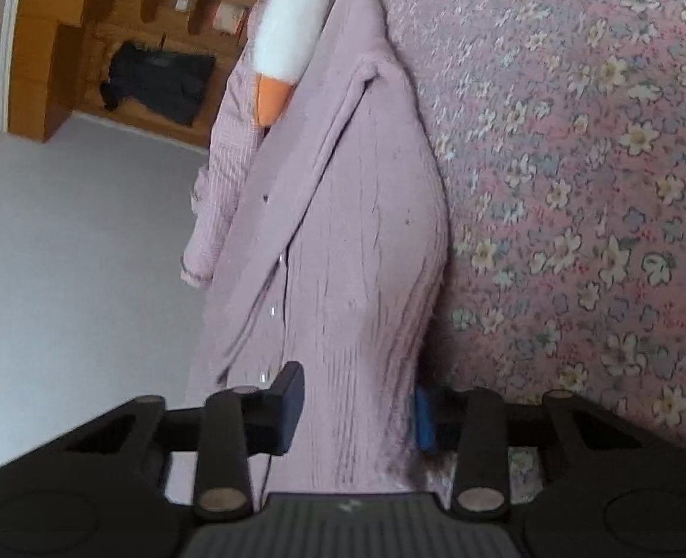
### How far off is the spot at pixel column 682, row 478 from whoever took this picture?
roughly 5.0 cm

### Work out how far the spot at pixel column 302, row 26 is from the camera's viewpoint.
roughly 76.9 cm

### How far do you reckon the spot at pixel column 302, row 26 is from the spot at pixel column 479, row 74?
roughly 70.7 cm

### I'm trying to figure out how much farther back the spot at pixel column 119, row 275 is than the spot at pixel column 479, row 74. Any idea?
roughly 219.9 cm

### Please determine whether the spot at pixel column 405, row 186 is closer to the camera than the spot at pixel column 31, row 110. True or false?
true

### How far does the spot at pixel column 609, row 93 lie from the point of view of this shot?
roughly 12.2 cm

